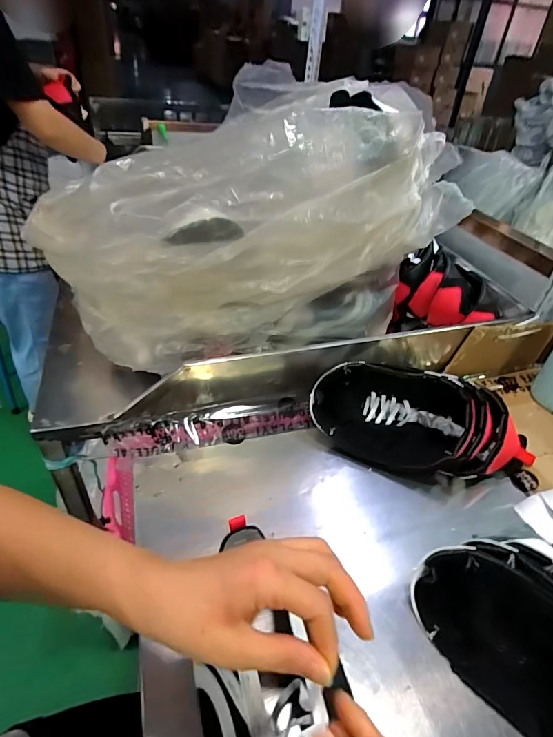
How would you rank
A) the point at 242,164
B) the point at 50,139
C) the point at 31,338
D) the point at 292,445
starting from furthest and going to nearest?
1. the point at 31,338
2. the point at 50,139
3. the point at 292,445
4. the point at 242,164

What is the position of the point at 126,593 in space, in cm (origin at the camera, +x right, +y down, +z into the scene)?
(-9.4, 14.1, 26.1)

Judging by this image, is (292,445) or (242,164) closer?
(242,164)

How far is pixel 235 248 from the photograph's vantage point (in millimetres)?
467

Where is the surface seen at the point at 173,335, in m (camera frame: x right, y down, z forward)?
(-0.134, -0.043, 0.541)

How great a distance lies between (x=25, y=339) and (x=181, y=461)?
941 millimetres

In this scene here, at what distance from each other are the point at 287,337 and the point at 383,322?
0.728 feet

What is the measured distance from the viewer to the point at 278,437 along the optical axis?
596 mm

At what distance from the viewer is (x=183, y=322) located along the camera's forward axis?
20.78 inches

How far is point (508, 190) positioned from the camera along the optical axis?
7.482 feet

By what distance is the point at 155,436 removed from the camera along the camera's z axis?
588mm

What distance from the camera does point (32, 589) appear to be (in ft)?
0.960

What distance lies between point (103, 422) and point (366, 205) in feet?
1.485

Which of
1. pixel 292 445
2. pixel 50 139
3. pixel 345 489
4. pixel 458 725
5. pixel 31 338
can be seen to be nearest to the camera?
pixel 458 725

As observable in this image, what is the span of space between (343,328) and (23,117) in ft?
2.998

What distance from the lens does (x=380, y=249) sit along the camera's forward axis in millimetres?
583

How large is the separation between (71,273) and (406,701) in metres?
0.609

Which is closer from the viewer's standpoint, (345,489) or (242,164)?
(242,164)

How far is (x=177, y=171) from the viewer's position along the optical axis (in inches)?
19.04

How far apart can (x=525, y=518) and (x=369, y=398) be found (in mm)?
234

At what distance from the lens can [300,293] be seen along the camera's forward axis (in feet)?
1.755

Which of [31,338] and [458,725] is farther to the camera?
[31,338]

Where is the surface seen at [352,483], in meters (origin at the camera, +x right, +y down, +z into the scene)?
(0.099, 0.149, 0.542)
